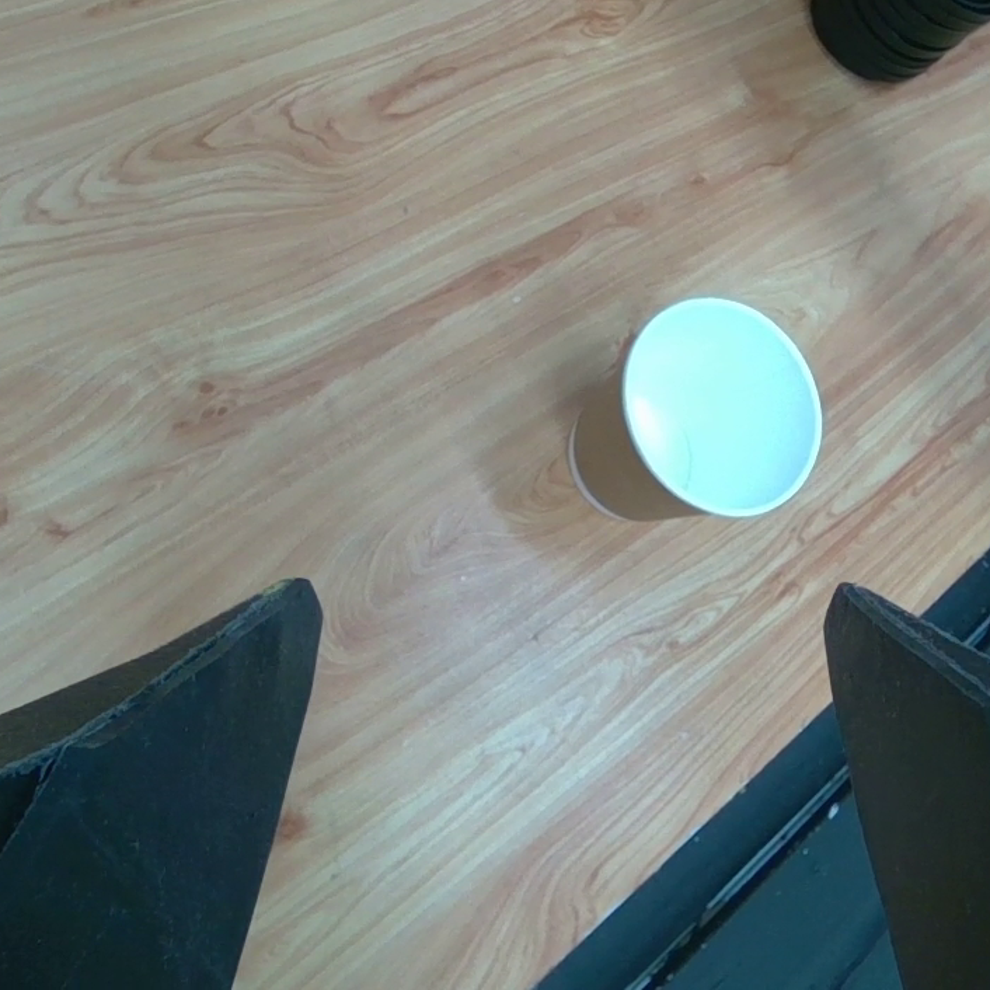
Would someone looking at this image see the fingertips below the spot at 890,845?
No.
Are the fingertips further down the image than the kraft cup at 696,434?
Yes.
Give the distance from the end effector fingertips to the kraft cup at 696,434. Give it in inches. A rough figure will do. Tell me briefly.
11 inches away.
